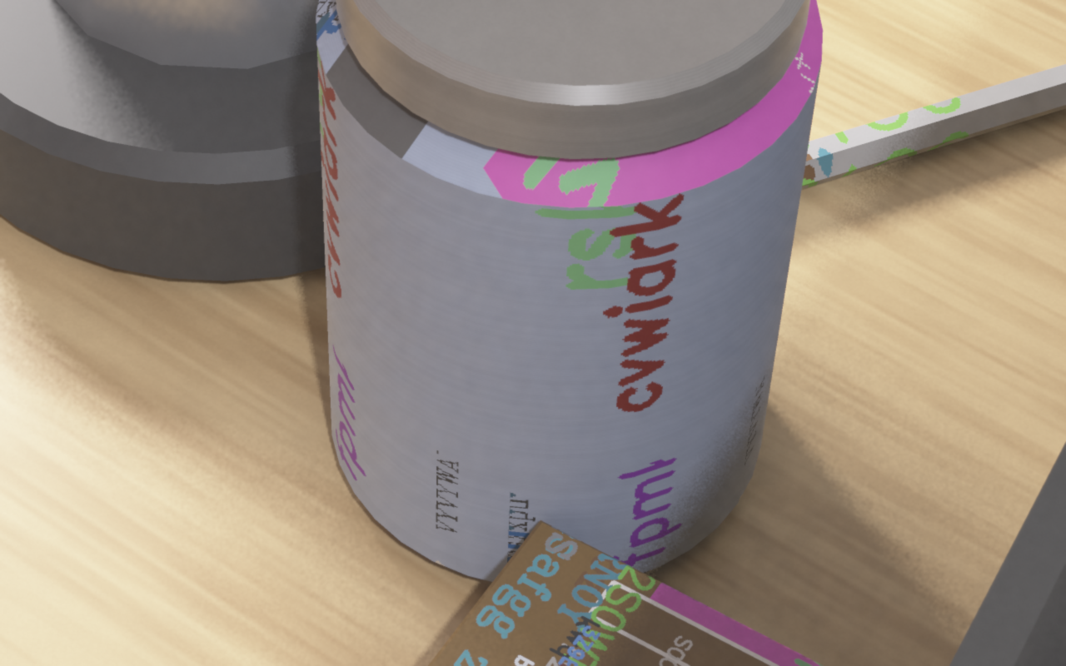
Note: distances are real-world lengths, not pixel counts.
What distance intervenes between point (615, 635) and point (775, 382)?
9.0cm

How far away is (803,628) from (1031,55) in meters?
0.16

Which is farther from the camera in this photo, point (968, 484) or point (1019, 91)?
point (1019, 91)

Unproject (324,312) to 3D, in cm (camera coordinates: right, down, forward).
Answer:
(-4.0, -0.4, 52.1)

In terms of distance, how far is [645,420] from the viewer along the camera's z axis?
0.44m

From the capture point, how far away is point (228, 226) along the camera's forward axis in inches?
20.01

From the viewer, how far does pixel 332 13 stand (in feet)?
1.38

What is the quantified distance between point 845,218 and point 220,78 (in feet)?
0.42

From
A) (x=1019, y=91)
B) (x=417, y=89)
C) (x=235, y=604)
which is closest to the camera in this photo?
(x=417, y=89)

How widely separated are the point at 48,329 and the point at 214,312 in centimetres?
3.2

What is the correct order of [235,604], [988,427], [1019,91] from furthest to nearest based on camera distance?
[1019,91], [988,427], [235,604]

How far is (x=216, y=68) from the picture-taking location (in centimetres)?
51.3

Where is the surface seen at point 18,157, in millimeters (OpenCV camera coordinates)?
(-97, -33, 510)

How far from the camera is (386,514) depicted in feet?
1.56

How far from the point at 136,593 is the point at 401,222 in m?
0.10

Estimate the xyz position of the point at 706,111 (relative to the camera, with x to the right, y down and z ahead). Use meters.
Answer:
(0.025, -0.033, 0.395)

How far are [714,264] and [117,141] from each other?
0.443ft

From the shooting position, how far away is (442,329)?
427 mm

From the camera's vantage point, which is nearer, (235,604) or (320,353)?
(235,604)

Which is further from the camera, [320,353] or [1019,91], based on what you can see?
[1019,91]

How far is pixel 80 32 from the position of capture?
518 mm

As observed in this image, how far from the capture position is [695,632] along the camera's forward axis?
1.444ft

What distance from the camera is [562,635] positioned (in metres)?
0.44
